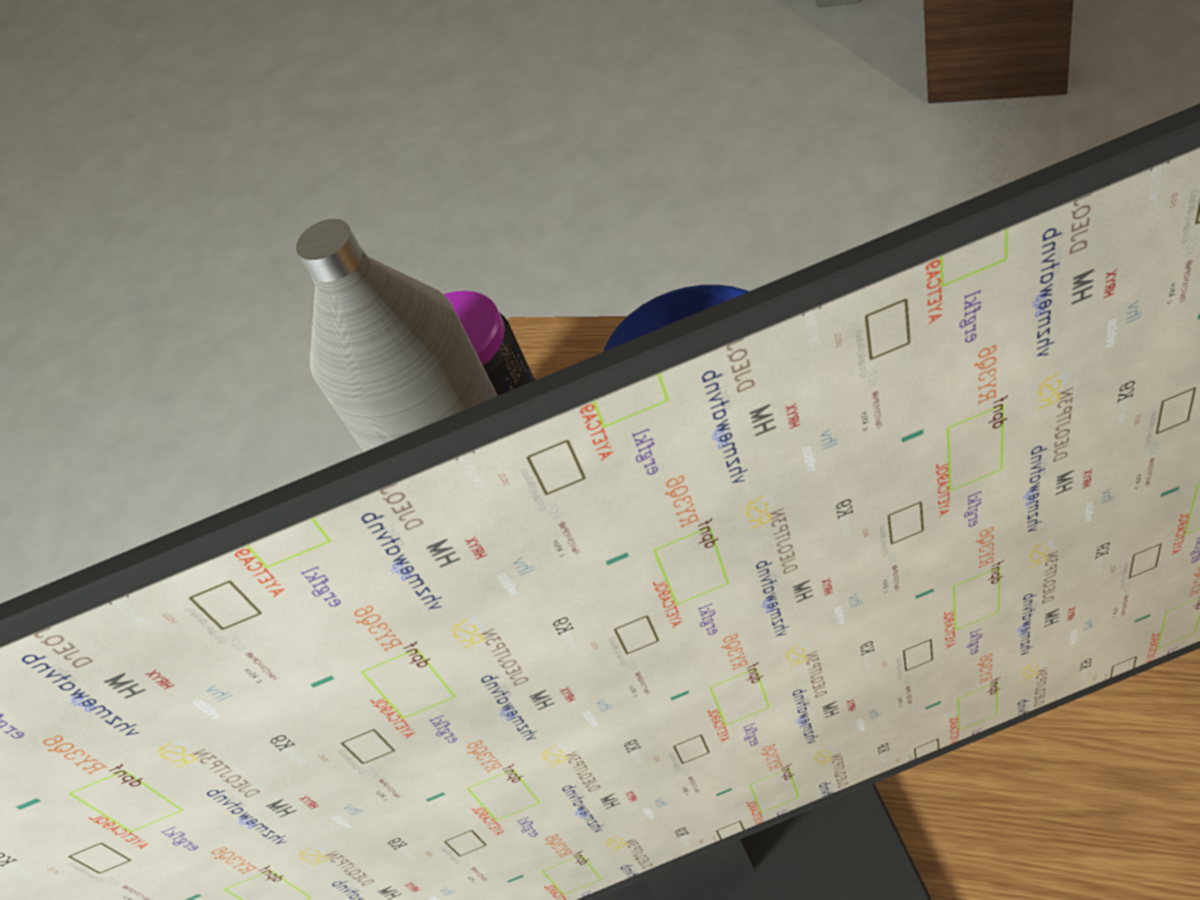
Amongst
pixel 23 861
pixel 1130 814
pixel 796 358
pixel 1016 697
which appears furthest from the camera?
pixel 1130 814

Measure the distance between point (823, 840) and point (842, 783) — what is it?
0.097 meters

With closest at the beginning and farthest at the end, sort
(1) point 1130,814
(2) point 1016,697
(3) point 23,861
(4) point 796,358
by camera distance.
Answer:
(4) point 796,358 → (3) point 23,861 → (2) point 1016,697 → (1) point 1130,814

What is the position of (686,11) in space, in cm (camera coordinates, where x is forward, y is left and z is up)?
(224.8, -16.3, 82.5)

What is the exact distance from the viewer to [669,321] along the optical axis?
2.972 feet

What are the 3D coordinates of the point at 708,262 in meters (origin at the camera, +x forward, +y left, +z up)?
(1.839, -0.167, 0.289)

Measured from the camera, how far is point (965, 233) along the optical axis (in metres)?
0.330

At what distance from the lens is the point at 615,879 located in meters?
0.592

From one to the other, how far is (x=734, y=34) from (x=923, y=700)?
6.042ft

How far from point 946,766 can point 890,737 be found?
143 mm

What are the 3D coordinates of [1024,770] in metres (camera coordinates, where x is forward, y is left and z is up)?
(0.676, -0.240, -0.181)

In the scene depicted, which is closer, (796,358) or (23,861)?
(796,358)

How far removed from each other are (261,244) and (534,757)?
1841 mm

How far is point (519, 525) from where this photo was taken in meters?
0.364

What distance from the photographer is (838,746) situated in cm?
55.6

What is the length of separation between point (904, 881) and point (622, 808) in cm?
20.5

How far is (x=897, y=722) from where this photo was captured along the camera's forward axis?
1.826 ft

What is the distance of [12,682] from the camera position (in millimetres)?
347

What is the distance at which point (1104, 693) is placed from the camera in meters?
0.690

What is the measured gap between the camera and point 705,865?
0.643 meters

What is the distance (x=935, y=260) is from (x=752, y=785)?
0.309 metres
